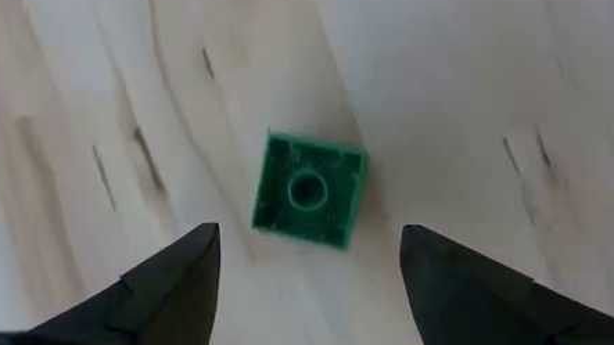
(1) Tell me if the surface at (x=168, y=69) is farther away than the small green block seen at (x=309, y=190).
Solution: Yes
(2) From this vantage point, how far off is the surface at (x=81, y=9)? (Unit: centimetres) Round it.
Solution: 17 cm
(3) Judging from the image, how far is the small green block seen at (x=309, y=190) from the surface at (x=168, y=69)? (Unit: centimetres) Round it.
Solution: 7 cm
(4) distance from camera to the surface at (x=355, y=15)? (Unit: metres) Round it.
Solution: 0.16 m
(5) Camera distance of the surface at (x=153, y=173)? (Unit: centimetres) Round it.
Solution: 17 cm
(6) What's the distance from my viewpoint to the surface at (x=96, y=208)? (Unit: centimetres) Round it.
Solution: 18 cm
